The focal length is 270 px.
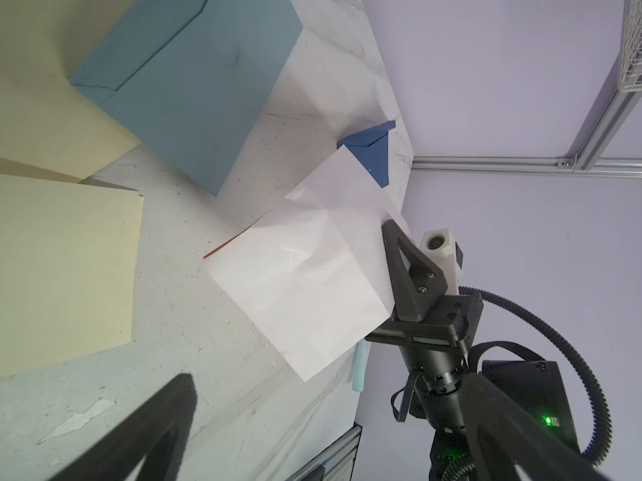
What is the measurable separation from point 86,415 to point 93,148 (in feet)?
0.567

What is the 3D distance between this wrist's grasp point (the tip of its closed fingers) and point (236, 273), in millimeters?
105

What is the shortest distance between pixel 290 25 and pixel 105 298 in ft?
0.994

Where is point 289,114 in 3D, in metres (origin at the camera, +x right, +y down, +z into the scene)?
(-0.036, -0.141, 0.321)

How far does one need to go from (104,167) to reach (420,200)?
0.758 meters

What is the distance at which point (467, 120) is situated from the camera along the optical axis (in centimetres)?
61.5

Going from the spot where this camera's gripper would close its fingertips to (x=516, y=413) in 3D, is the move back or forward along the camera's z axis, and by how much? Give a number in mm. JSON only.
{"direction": "back", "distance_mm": 24}

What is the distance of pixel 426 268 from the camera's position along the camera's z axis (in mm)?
249

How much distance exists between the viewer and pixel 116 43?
6.98 inches

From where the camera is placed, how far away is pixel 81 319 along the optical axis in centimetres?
18.6

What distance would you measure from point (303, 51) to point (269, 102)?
8.8 cm

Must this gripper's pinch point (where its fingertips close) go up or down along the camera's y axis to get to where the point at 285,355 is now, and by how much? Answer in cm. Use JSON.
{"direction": "down", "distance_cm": 3.1}

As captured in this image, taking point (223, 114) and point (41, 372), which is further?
point (223, 114)

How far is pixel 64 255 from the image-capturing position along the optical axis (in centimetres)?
17.3

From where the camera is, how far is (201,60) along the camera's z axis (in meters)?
0.222

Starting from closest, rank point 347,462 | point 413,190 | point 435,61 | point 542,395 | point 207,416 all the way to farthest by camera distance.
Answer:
1. point 542,395
2. point 207,416
3. point 435,61
4. point 347,462
5. point 413,190

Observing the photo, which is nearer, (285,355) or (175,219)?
(285,355)

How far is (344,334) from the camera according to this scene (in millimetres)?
213

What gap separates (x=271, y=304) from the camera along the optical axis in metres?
0.192

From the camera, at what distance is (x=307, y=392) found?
0.459 m

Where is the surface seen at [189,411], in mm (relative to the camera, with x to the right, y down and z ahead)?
(-45, 55, 96)

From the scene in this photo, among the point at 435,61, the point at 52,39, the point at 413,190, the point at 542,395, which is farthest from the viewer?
the point at 413,190

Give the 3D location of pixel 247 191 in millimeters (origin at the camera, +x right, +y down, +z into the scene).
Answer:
(-76, -49, 288)

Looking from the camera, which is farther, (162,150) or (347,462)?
(347,462)

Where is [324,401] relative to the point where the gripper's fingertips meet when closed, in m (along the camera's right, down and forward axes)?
(0.004, 0.239, 0.424)

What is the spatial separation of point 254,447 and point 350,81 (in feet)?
1.682

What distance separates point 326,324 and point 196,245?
5.33 inches
